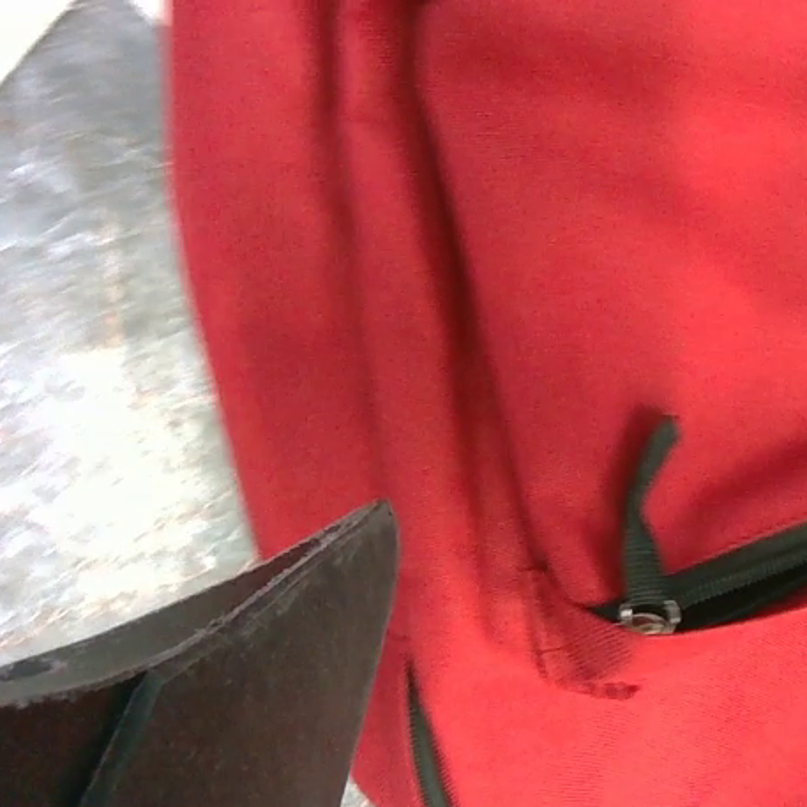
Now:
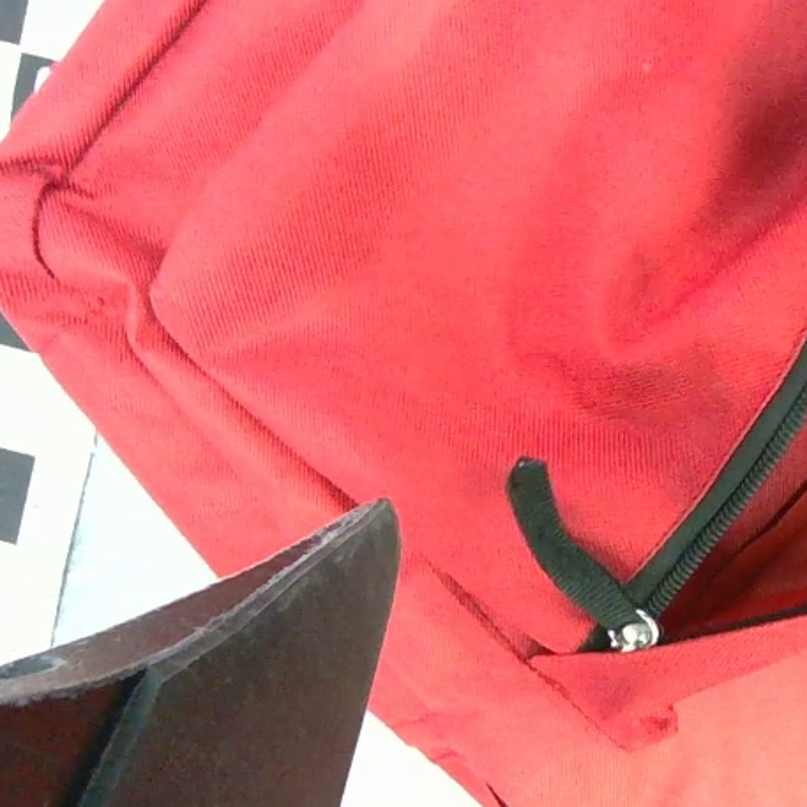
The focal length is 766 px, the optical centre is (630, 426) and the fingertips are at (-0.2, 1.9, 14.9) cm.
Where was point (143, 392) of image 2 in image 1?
[293, 50]
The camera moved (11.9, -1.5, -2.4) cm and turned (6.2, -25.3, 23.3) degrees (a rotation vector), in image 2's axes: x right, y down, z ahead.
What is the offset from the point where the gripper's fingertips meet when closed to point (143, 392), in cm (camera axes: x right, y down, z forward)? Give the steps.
Match in image 1: (293, 50)
Lens distortion: small
With the camera's turn undone = (293, 50) rotated by (-6.2, 25.3, -23.3) degrees = (562, 258)
Disparity in x = 562 − 143 = 419 px
Pixels from centre = 562 − 630 = -68 px
Depth = (focal length × move right − pixels from centre × move ahead) ÷ disparity = (766 × 11.9 − (-68) × (-2.4)) ÷ 419 = (9115.4 − 163.2) ÷ 419 = 8952.2 ÷ 419 = 21.4 cm
Right of the camera = (x − centre x) × depth ÷ focal length = (143 − 630) × 21.4 ÷ 766 = -13.6 cm
Down from the camera = (y − centre y) × depth ÷ focal length = (392 − 426) × 21.4 ÷ 766 = -0.9 cm
From the fingertips = (right, down, depth) − fingertips = (-13.6, -0.9, 21.4) − (-0.2, 1.9, 14.9) = (-13.4, -2.8, 6.5) cm
Between the fingers? no
